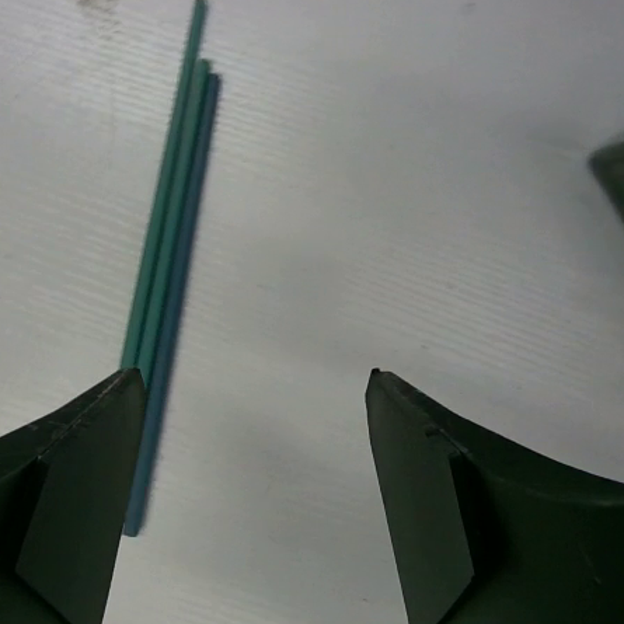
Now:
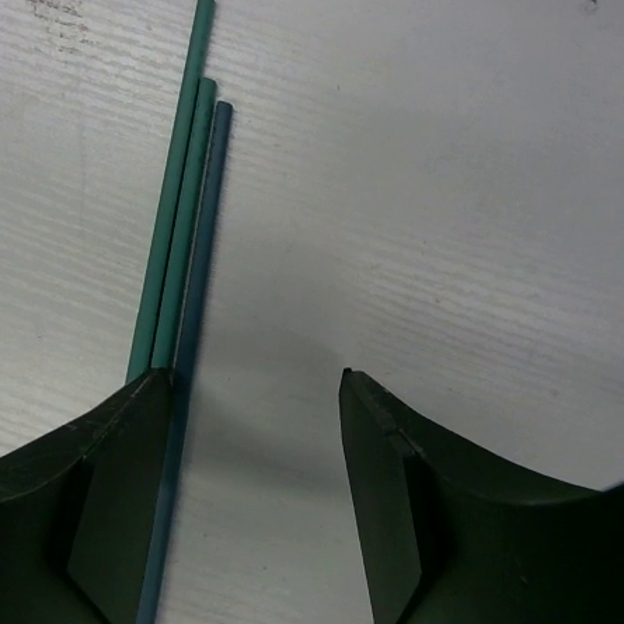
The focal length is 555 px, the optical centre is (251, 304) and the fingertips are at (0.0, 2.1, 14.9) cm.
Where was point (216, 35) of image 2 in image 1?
[209, 27]
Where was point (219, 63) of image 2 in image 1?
[211, 47]
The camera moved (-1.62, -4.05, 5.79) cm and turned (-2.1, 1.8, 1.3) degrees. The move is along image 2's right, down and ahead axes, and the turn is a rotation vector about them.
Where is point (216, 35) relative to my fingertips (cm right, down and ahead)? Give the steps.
Match in image 1: (209, 27)
Lens distortion: small
Corrected for the turn = (209, 27) rotated by (2.1, -1.8, -1.3) degrees = (184, 1)
Disparity in y = 1 − 35 = -34 px
Pixels from centre = 1 − 304 = -303 px
Depth = (focal length × move down − pixels from centre × move ahead) ÷ disparity = (555 × (-4.05) − (-303) × 5.79) ÷ (-34) = (-2247.75 − (-1754.37)) ÷ (-34) = -493.38 ÷ (-34) = 14.5 cm
Right of the camera = (x − centre x) × depth ÷ focal length = (216 − 251) × 14.5 ÷ 555 = -0.9 cm
Down from the camera = (y − centre y) × depth ÷ focal length = (35 − 304) × 14.5 ÷ 555 = -7.0 cm
From the fingertips = (right, down, depth) − fingertips = (-0.9, -7.0, 14.5) − (0.0, 2.1, 14.9) = (-0.9, -9.1, -0.4) cm
Would closing now pinch that exact spot? no
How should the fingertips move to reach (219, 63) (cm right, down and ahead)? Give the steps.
Match in image 1: (211, 47)
Lens distortion: small
Corrected for the turn = (211, 47) rotated by (2.1, -1.8, -1.3) degrees = (186, 22)
Disparity in y = 22 − 63 = -41 px
Pixels from centre = 22 − 304 = -282 px
Depth = (focal length × move down − pixels from centre × move ahead) ÷ disparity = (555 × (-4.05) − (-282) × 5.79) ÷ (-41) = (-2247.75 − (-1632.78)) ÷ (-41) = -614.97 ÷ (-41) = 15.0 cm
Right of the camera = (x − centre x) × depth ÷ focal length = (219 − 251) × 15.0 ÷ 555 = -0.9 cm
Down from the camera = (y − centre y) × depth ÷ focal length = (63 − 304) × 15.0 ÷ 555 = -6.5 cm
From the fingertips = (right, down, depth) − fingertips = (-0.9, -6.5, 15.0) − (0.0, 2.1, 14.9) = (-0.9, -8.6, 0.1) cm
Would closing now pinch that exact spot? no
